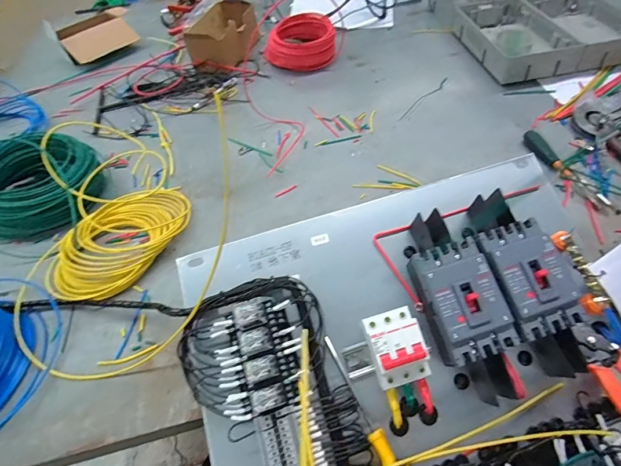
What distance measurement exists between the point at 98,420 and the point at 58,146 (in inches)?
19.56

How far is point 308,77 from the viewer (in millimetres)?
885

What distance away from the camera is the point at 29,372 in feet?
1.725

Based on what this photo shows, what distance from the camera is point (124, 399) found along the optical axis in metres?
0.475

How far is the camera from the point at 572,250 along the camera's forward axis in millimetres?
426

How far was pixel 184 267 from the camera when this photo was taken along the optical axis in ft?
1.621

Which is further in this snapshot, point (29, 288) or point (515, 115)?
point (515, 115)

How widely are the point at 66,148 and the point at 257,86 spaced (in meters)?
0.410

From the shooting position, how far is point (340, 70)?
2.913 feet

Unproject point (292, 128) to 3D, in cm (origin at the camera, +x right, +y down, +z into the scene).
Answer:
(-3.3, -21.6, 76.7)

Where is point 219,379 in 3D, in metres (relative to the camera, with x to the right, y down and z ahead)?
(-0.100, 0.166, 0.426)

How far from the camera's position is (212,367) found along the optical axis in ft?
1.400

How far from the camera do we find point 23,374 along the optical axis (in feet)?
1.727

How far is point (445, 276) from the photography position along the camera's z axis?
39.7cm

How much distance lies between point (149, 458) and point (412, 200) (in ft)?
3.206

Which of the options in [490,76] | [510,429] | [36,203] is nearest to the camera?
[510,429]

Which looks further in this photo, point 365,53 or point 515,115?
point 365,53

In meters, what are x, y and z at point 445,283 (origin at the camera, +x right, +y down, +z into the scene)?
(0.152, 0.056, 0.395)

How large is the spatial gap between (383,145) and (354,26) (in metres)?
0.540

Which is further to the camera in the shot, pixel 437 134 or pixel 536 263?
pixel 437 134

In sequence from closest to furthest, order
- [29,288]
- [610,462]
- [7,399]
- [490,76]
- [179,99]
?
[610,462]
[7,399]
[29,288]
[490,76]
[179,99]

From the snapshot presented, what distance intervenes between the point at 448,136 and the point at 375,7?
0.541m

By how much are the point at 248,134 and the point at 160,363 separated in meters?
0.469
